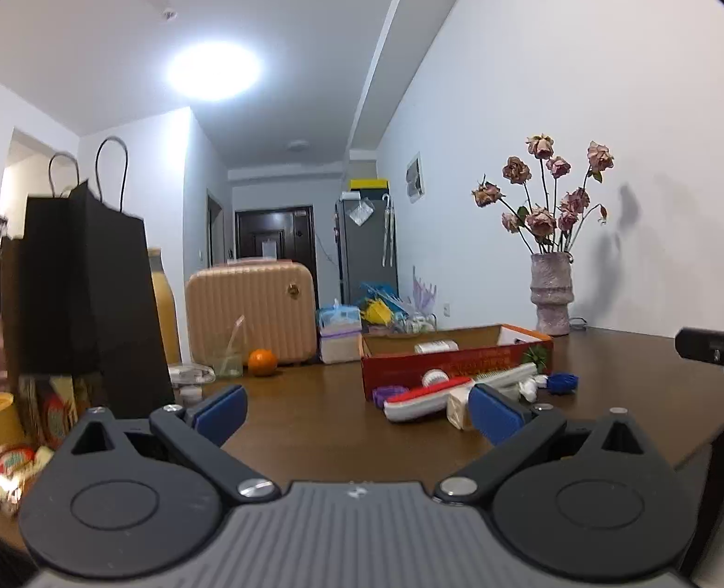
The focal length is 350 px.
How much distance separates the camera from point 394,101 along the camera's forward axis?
2847 millimetres

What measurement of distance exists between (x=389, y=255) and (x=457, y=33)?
7.402 feet

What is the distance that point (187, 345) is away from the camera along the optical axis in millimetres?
2766

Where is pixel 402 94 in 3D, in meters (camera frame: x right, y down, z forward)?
(0.357, -1.769, 2.703)

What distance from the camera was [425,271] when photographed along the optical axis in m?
2.642

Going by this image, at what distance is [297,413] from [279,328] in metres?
0.323

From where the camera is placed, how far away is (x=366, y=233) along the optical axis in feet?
11.303

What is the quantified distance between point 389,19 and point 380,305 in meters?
2.324

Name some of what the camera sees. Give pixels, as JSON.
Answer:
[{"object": "white roll", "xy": [436, 347]}]

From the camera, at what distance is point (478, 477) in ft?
0.205

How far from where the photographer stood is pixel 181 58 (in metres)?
1.923

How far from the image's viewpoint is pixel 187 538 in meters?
0.040

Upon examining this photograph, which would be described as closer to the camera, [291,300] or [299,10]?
[291,300]

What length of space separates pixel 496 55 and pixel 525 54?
255mm

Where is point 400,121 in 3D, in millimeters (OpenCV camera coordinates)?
(350, -1570, 2882)

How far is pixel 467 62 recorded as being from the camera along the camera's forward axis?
1.544 metres

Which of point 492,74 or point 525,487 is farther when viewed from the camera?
point 492,74

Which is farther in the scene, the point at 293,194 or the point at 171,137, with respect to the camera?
the point at 293,194
